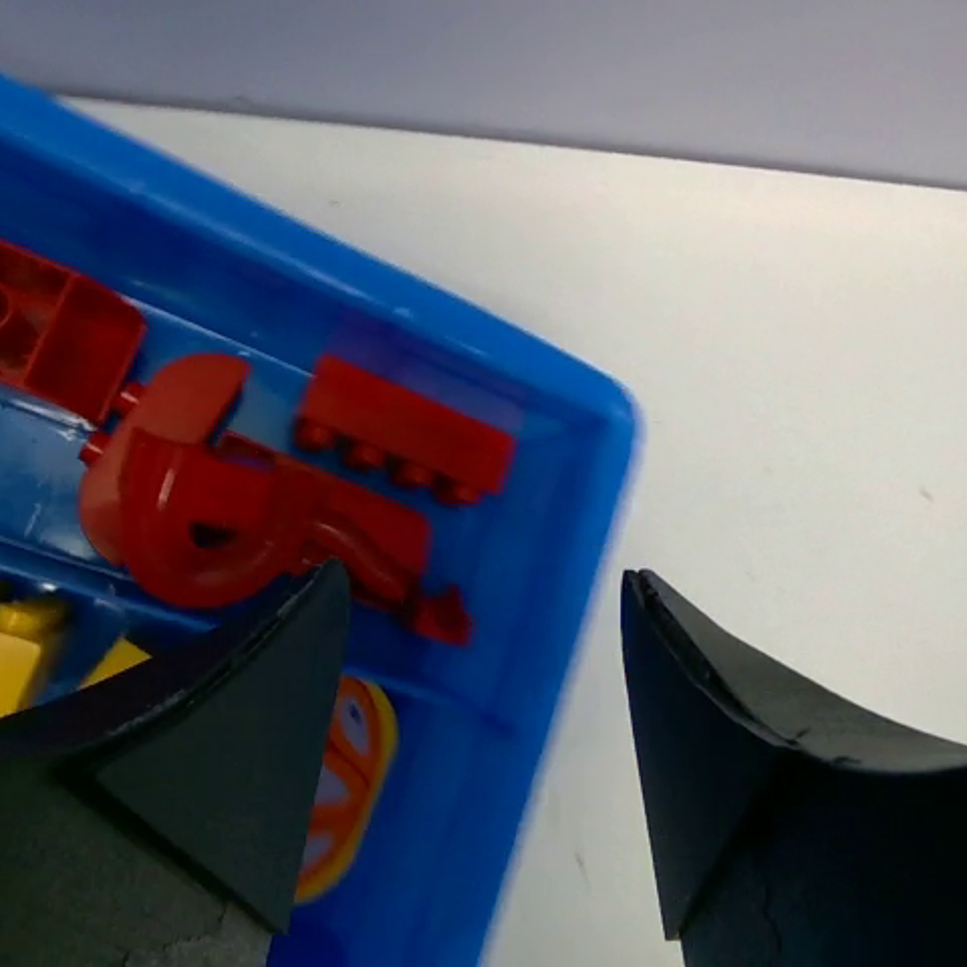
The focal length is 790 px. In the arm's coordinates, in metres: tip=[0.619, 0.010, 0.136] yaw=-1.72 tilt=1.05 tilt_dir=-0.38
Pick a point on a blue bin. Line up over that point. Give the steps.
Blue bin: pixel (226, 277)
Going straight down, the gripper lands at: (385, 583)
Error right in the image ≈ -0.048 m
Error up in the image ≈ 0.074 m
Image right, in the arm's axes = (cos(yaw), sin(yaw)) = (cos(-1.72), sin(-1.72)) = (-0.149, -0.989)
Image up, in the arm's axes = (-sin(yaw), cos(yaw)) = (0.989, -0.149)
Move = error right × image right + error up × image up = -0.048 × (-0.149, -0.989) + 0.074 × (0.989, -0.149) = (0.080, 0.036) m
Target = tip + move = (0.619, 0.010) + (0.080, 0.036) = (0.699, 0.046) m
Distance to move = √(0.080² + 0.036²) = 0.088 m
Already lined up (within 0.02 m)? 0.088 ≥ 0.02, so no
